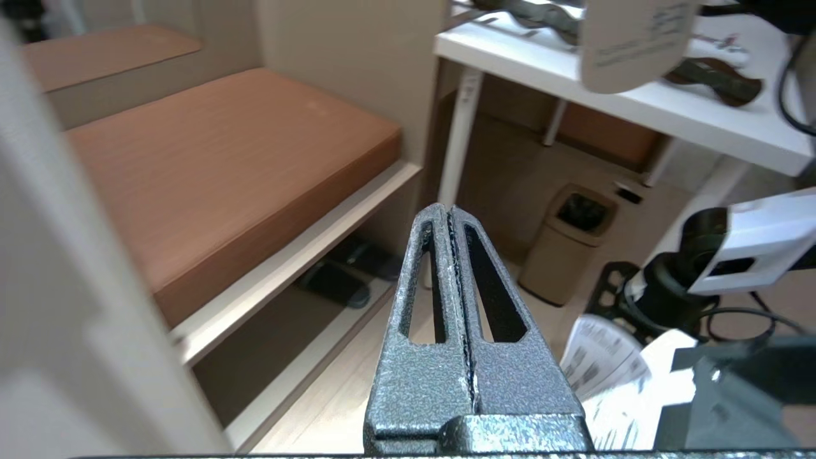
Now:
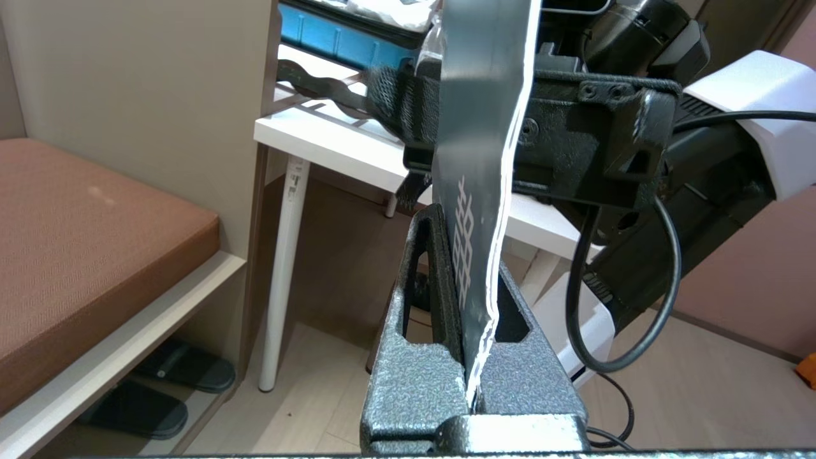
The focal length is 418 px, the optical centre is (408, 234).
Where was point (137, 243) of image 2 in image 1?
[343, 145]
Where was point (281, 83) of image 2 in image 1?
[458, 1]
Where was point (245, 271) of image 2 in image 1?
[419, 178]
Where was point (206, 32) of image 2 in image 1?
out of view
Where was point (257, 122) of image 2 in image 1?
[437, 37]
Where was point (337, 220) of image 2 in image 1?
[494, 147]
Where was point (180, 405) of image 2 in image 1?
[364, 287]
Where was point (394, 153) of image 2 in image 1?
[566, 60]
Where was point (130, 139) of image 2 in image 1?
[333, 62]
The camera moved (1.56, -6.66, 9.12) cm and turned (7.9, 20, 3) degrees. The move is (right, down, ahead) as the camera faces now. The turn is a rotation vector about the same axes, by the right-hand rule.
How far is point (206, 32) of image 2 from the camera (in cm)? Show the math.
Match in image 1: out of view, so can't triangulate
Depth ≈ 63.1 cm
